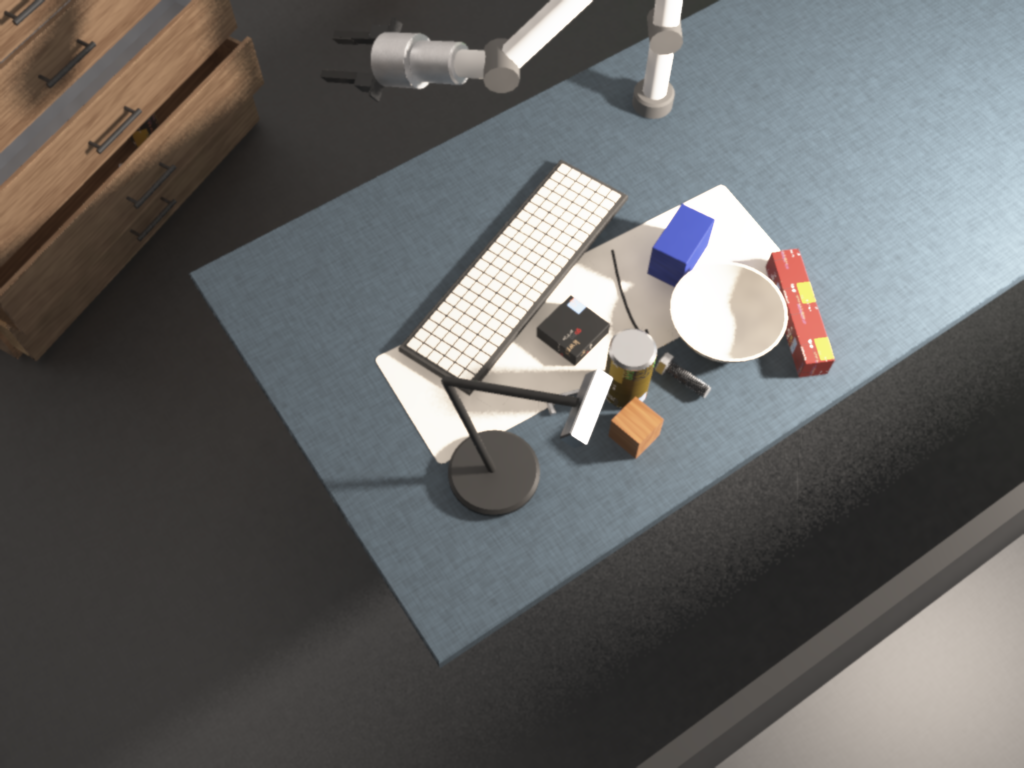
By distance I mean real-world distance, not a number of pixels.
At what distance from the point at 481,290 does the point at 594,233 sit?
206mm

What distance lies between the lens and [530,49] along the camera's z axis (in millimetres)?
1529

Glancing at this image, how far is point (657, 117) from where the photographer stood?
5.914ft

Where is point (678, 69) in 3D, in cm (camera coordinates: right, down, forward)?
(28.9, -54.7, 186.2)

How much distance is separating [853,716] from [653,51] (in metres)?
1.217

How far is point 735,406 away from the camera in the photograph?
1555mm

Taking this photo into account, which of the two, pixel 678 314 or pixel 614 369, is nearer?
pixel 614 369

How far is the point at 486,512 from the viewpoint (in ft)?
4.792

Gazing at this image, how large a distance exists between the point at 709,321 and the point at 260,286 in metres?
0.688

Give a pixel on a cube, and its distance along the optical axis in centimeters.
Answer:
(635, 427), 148.2 centimeters

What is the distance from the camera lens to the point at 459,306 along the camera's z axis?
1612 millimetres

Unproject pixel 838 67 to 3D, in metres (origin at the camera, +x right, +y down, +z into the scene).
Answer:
(0.568, -0.551, 1.865)

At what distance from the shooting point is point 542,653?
1989 mm

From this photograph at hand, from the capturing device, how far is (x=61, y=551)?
6.824 feet

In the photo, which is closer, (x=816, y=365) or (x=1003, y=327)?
(x=816, y=365)

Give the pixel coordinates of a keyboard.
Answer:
[513,275]

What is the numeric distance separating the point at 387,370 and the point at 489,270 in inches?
8.80

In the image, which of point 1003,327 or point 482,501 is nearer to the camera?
point 482,501

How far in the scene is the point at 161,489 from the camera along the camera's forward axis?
214.1 cm
